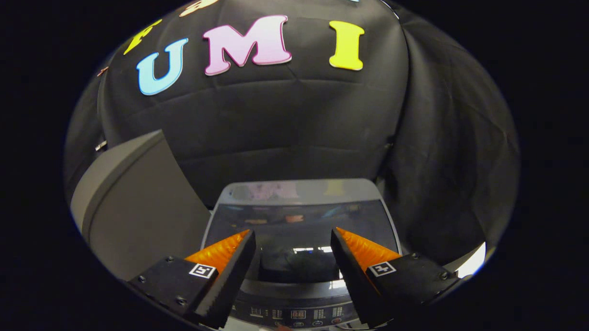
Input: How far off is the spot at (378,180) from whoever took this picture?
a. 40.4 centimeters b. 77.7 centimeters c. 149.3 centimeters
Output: b
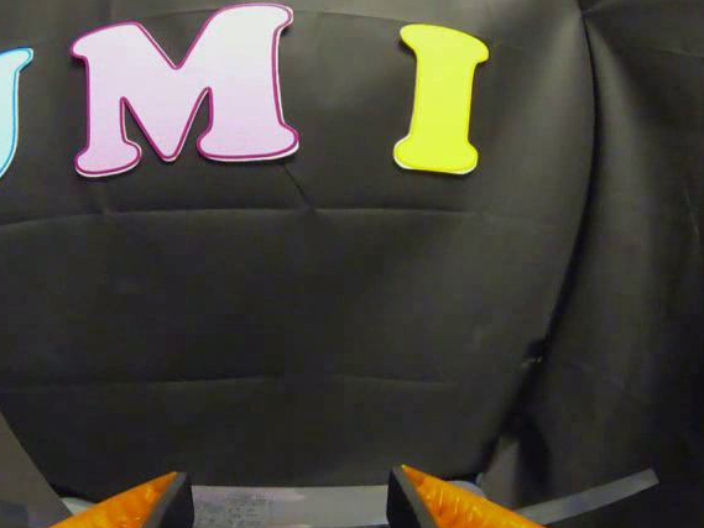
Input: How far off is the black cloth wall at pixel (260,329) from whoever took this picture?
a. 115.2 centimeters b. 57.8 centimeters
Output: b
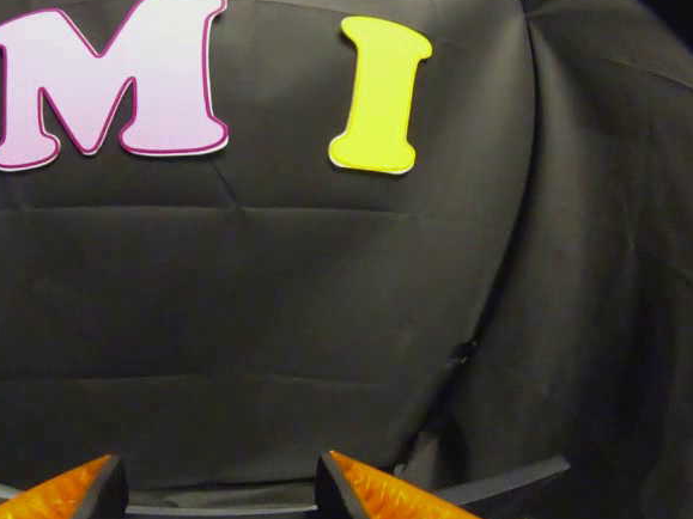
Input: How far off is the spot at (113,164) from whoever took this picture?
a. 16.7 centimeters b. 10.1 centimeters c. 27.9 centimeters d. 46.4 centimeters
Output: d
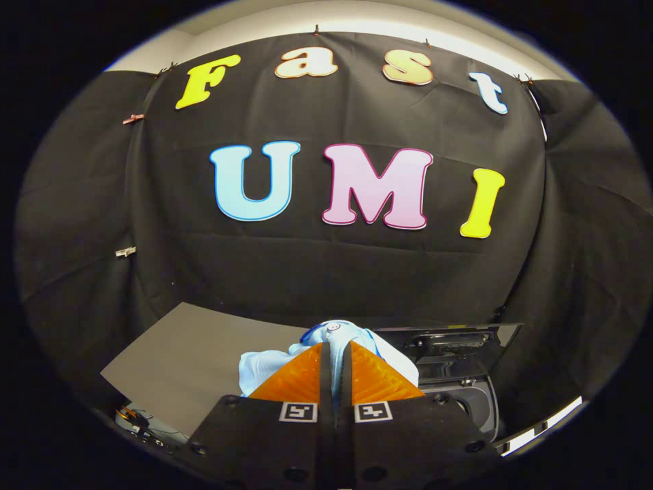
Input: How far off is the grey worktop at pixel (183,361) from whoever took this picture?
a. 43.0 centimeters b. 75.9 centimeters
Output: a
